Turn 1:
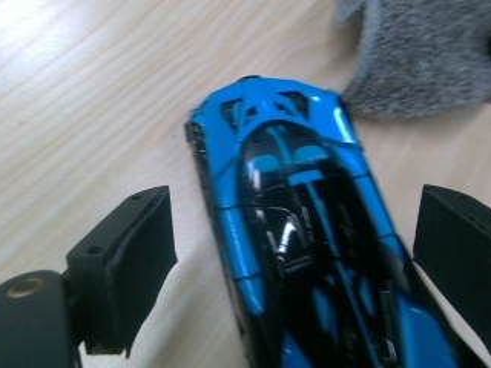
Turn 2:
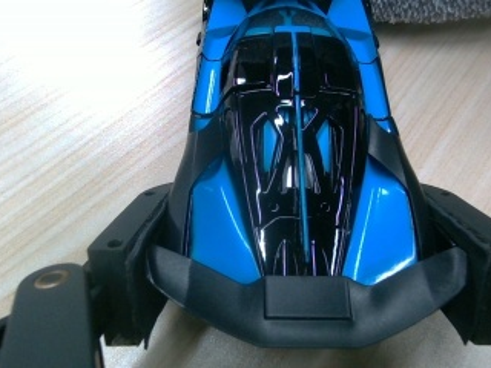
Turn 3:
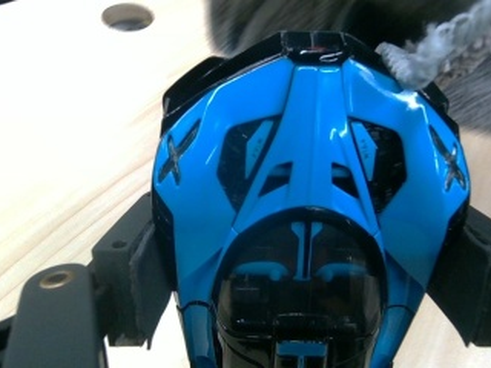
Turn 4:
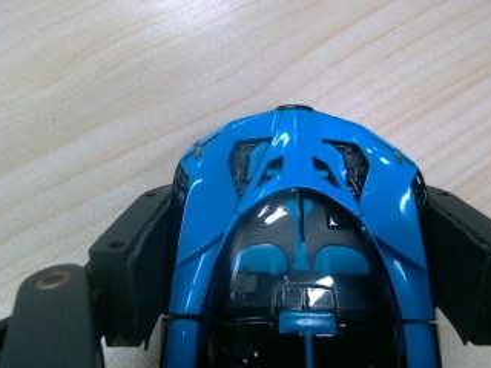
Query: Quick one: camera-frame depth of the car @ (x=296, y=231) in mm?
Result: Somewhere near 72mm.
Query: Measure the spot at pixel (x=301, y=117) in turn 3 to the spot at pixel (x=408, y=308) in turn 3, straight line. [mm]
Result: ~51mm
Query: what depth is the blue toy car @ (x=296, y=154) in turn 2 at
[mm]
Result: It's roughly 78mm from the lens.
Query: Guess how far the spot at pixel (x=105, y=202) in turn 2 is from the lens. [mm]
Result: The depth is 116mm.
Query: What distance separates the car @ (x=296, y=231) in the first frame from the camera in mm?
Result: That's 110mm.
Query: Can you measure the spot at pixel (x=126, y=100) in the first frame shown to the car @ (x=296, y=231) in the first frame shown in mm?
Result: I get 105mm.
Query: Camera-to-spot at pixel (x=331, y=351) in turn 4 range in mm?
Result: 65mm or so.
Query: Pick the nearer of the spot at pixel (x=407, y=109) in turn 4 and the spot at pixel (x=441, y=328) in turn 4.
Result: Pretty sure it's the spot at pixel (x=441, y=328) in turn 4.
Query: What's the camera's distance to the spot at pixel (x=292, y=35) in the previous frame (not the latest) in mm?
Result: 64mm from the camera.
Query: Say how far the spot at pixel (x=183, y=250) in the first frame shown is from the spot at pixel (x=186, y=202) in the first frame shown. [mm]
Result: Roughly 21mm.
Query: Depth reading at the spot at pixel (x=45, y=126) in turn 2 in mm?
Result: Roughly 133mm.
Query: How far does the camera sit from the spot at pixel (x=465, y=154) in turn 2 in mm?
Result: Close to 120mm.
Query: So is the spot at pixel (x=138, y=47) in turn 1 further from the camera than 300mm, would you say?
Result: no
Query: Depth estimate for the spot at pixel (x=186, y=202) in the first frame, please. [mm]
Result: It's roughly 142mm from the lens.
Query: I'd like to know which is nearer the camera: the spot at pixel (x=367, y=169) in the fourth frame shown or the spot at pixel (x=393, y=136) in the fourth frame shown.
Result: The spot at pixel (x=367, y=169) in the fourth frame shown is nearer.
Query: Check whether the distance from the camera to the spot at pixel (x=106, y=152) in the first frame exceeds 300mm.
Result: no
